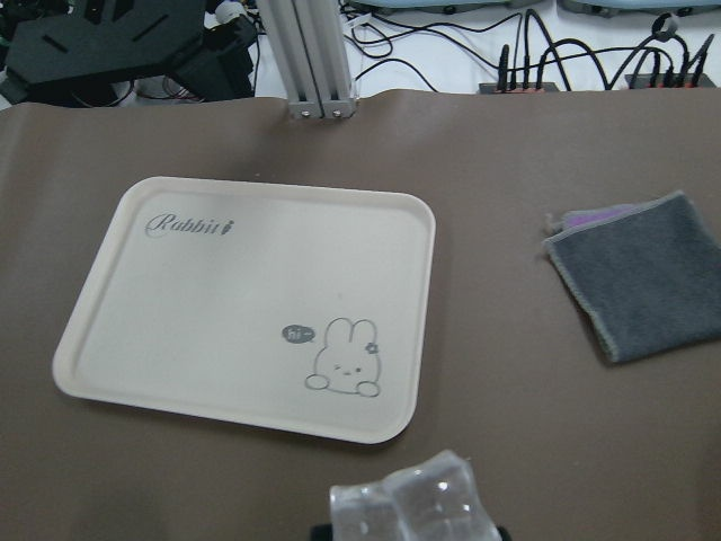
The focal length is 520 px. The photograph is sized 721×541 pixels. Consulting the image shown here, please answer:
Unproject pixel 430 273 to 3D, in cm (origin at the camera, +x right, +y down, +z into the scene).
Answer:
(5.9, 0.4, 44.6)

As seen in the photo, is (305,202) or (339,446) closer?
(339,446)

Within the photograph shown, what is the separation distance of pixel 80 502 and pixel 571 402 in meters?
0.38

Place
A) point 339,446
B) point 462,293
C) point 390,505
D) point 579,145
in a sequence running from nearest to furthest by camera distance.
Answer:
point 390,505 → point 339,446 → point 462,293 → point 579,145

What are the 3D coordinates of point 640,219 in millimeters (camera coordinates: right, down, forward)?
(233, -41, 435)

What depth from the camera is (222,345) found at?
1.436ft

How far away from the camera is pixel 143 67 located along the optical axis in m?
0.59

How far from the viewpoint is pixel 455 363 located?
1.339 ft

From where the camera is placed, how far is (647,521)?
0.35 metres

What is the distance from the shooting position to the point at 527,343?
40.9 cm

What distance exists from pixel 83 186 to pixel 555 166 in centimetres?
46.9

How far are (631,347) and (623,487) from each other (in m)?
0.10

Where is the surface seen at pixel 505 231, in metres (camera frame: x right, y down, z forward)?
(0.125, -0.033, 0.455)

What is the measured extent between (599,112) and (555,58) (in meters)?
0.17

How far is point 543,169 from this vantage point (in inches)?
18.86

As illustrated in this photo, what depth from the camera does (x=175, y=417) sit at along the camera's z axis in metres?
0.42

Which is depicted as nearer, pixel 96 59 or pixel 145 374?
pixel 145 374

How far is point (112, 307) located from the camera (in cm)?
46.7

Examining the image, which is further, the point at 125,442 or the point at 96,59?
the point at 96,59

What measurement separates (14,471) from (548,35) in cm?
73.2

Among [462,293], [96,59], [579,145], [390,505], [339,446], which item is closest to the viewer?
[390,505]

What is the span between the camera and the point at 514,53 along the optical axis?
0.68 meters

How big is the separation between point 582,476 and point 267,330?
0.861 ft
